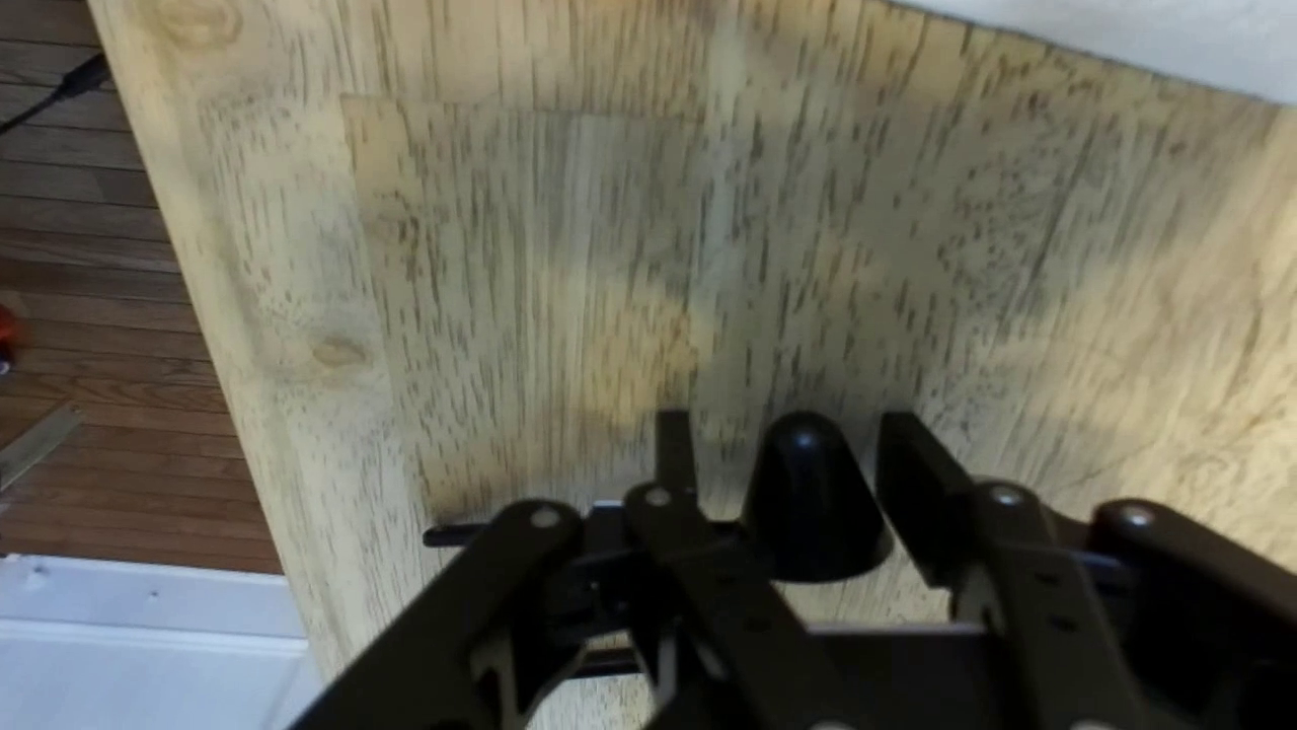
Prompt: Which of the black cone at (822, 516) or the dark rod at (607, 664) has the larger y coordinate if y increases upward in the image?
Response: the black cone

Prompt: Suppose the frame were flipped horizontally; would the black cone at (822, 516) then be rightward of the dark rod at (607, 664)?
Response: no

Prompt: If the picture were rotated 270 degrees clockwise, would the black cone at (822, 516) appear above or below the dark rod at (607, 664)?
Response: above

